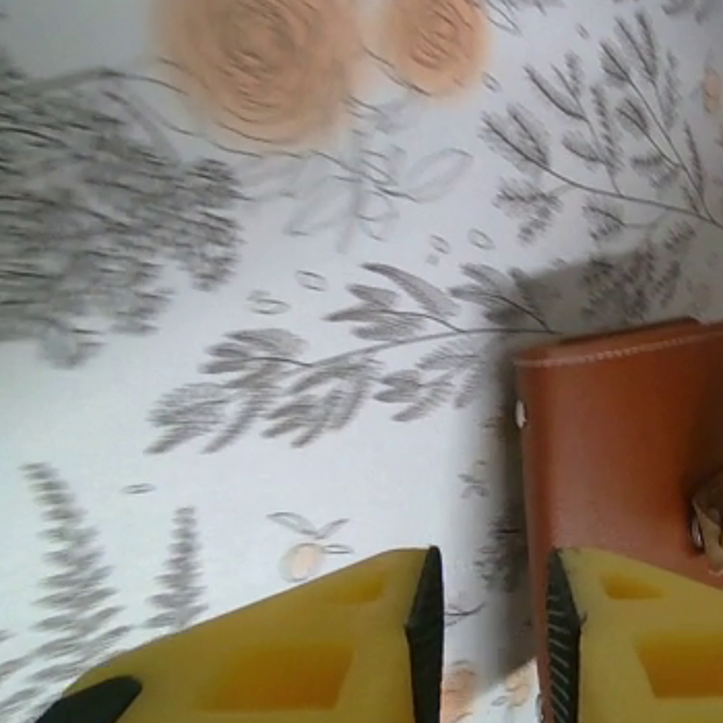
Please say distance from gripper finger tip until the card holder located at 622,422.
108 millimetres away.
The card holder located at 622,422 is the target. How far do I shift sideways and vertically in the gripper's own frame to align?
It's 33 millimetres right and 43 millimetres down.
